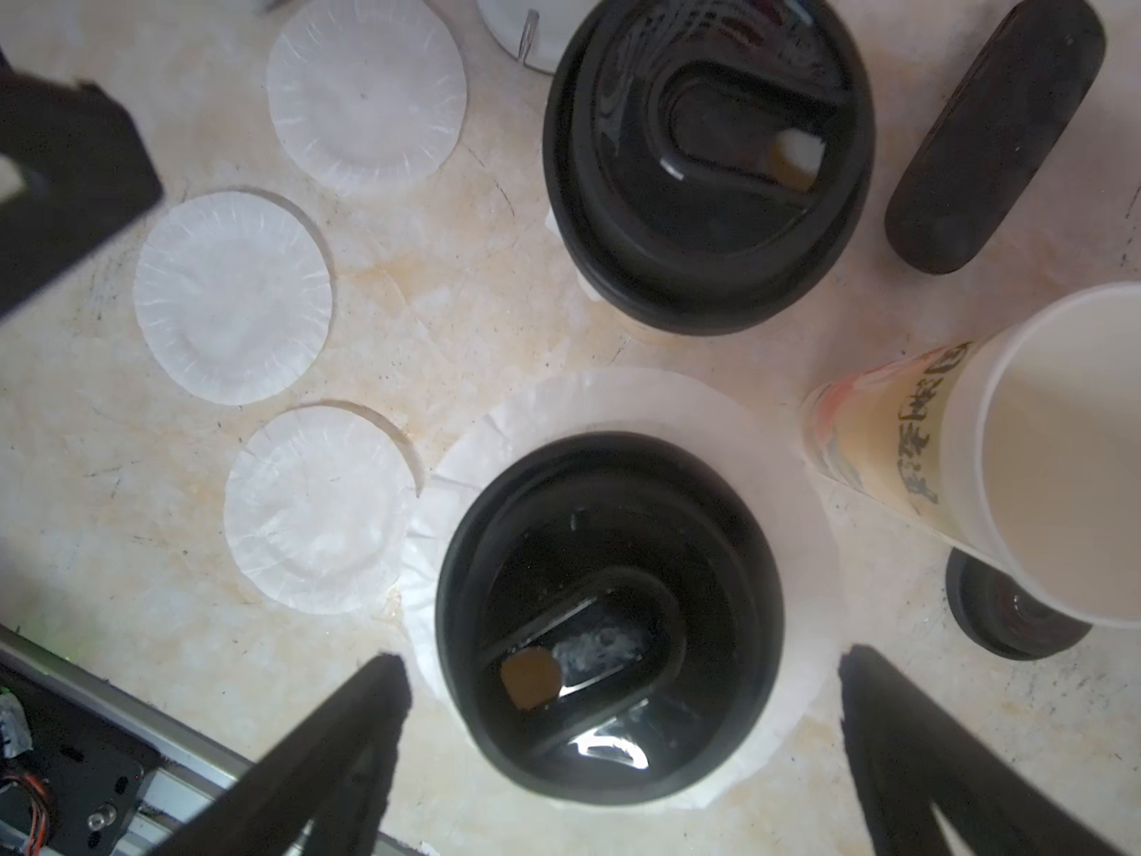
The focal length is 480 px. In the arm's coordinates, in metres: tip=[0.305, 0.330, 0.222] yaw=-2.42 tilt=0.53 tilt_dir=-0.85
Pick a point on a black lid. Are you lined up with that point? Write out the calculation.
Black lid: pixel (610, 610)
Where the gripper would land: (620, 651)
Error right in the image ≈ -0.003 m
Error up in the image ≈ 0.009 m
Image right, in the arm's axes = (cos(yaw), sin(yaw)) = (cos(-2.42), sin(-2.42)) = (-0.751, -0.661)
Image up, in the arm's axes = (-sin(yaw), cos(yaw)) = (0.661, -0.751)
Move = error right * image right + error up * image up = -0.003 * (-0.751, -0.661) + 0.009 * (0.661, -0.751) = (0.008, -0.005) m
Target = tip + move = (0.305, 0.330) + (0.008, -0.005) = (0.313, 0.325) m
Length of the move = sqrt(0.008^2 + (-0.005)^2) = 0.009 m
Lined up (within 0.02 m)? 0.009 < 0.02, so yes
